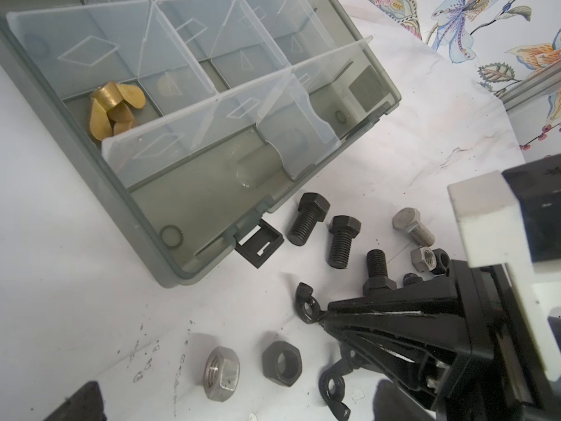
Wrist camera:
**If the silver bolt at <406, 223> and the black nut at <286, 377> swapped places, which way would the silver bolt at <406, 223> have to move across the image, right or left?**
Left.

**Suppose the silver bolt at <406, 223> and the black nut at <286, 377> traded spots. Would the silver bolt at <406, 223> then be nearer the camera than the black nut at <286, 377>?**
Yes.

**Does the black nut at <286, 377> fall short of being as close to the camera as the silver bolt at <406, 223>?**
No.

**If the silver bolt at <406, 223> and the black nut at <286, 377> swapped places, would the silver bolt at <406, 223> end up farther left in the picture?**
Yes.

